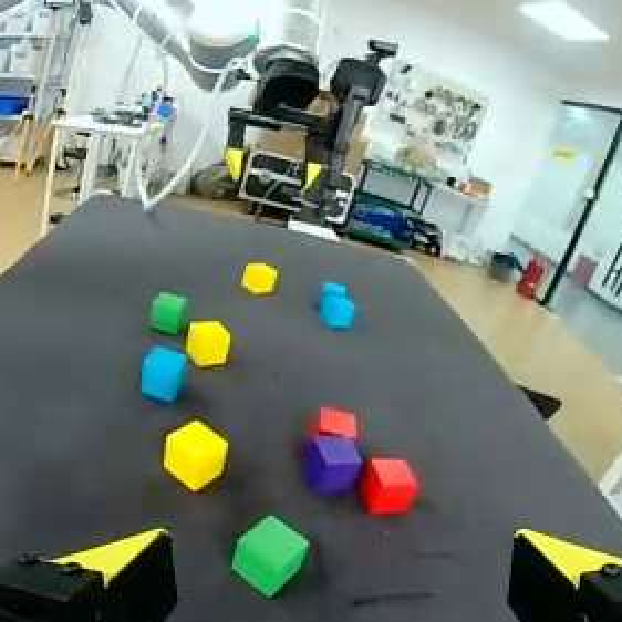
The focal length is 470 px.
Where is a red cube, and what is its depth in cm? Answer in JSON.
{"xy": [386, 479], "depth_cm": 32.8}
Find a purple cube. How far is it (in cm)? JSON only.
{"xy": [333, 457], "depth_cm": 33.0}
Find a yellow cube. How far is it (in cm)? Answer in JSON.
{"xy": [195, 454], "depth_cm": 28.3}
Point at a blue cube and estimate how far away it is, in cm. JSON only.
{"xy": [164, 366], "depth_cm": 35.0}
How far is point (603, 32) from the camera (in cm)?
268.4
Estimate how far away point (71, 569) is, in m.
0.071
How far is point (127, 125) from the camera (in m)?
2.016
